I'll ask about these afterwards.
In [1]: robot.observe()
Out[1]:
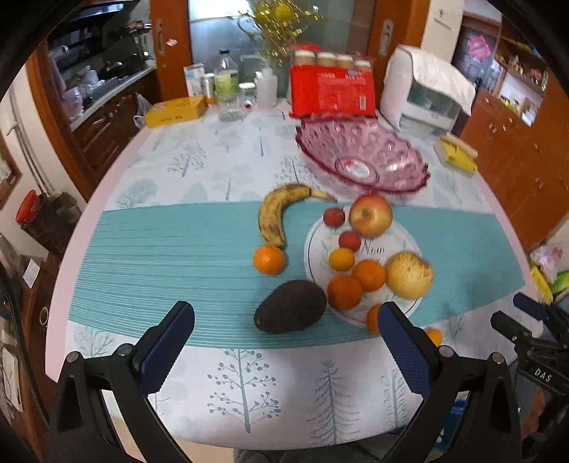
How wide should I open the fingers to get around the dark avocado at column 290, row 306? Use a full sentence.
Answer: For the dark avocado at column 290, row 306, the width is 54 mm.
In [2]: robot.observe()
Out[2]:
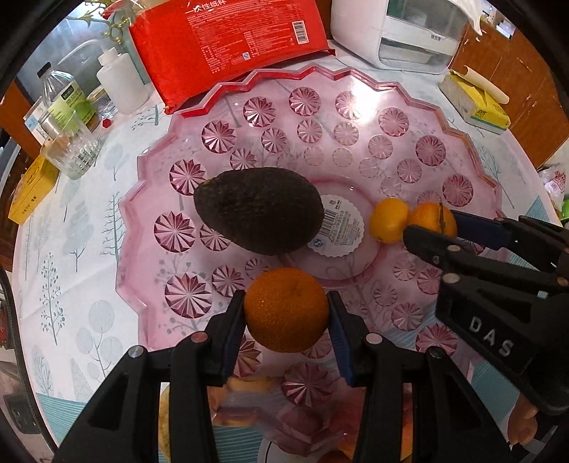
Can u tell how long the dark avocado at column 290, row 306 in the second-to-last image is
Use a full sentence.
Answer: The true length of the dark avocado at column 290, row 306 in the second-to-last image, not its pixel size, is 83 mm.
